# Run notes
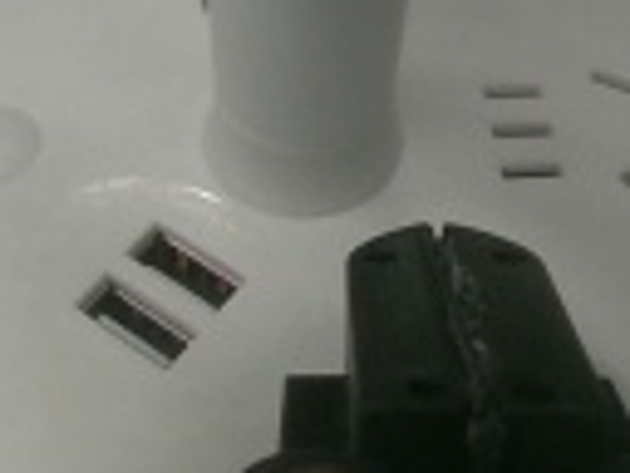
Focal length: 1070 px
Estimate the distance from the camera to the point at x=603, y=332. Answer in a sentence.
The camera is 121 mm from the point at x=603, y=332.
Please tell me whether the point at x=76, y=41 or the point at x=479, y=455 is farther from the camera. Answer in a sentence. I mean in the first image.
The point at x=76, y=41 sits farther back.
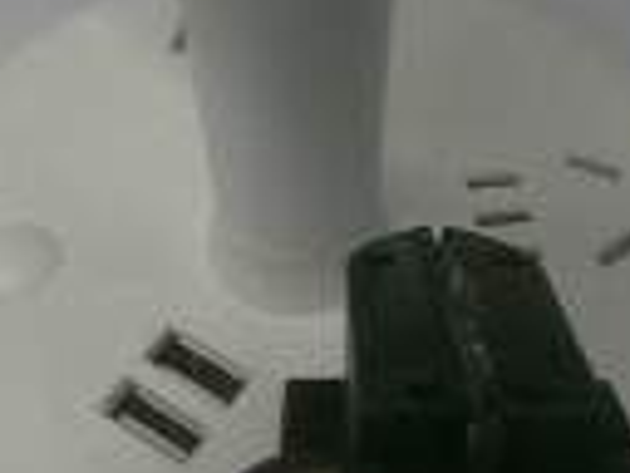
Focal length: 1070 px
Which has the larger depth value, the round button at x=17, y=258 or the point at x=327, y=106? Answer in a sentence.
The round button at x=17, y=258 is further away.
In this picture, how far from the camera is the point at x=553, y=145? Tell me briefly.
About 154 mm.
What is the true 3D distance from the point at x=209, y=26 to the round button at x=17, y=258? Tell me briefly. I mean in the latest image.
Best guess: 54 mm.
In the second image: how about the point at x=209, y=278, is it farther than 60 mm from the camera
Yes.
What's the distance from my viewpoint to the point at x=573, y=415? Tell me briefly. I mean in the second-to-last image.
Depth: 78 mm.
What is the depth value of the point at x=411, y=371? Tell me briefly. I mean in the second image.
Close to 84 mm.
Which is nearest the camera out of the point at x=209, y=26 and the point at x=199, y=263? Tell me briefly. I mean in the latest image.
Should be the point at x=209, y=26.
